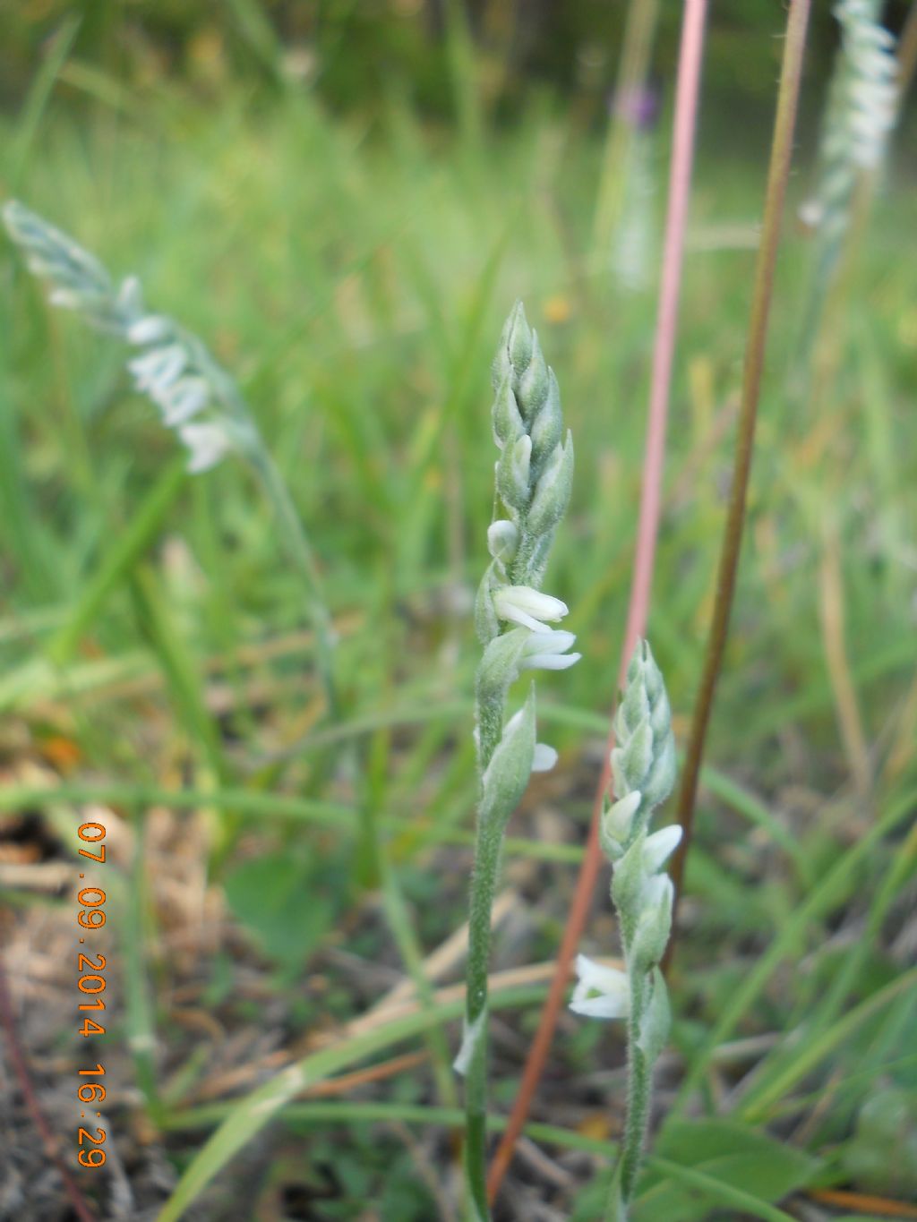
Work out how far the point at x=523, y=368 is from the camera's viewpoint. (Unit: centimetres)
~16.5cm
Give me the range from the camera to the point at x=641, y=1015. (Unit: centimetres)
~17.7cm
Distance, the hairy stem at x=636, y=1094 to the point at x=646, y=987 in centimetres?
~1.5cm
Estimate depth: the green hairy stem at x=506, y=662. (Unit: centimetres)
~16.8cm
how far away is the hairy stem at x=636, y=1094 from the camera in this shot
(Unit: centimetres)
~18.1cm
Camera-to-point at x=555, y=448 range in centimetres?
~16.6cm
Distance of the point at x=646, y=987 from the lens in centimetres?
~17.7cm
